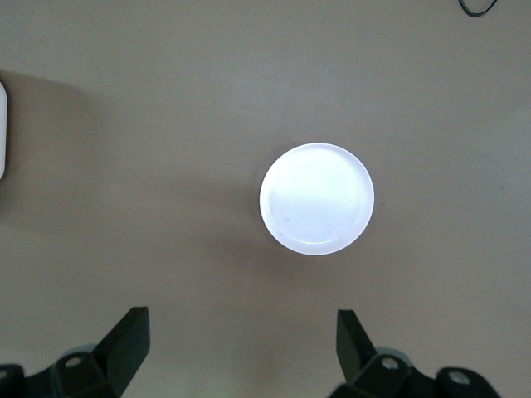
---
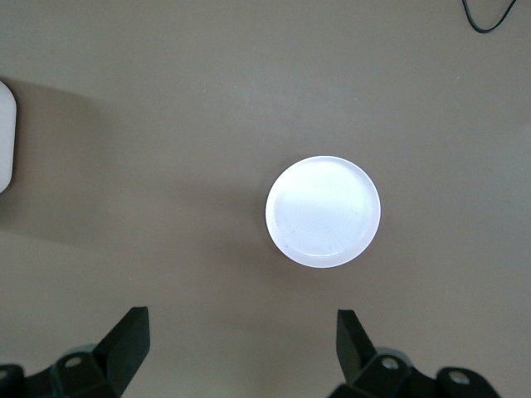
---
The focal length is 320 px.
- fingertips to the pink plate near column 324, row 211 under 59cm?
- Yes
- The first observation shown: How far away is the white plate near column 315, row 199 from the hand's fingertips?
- 38.1cm
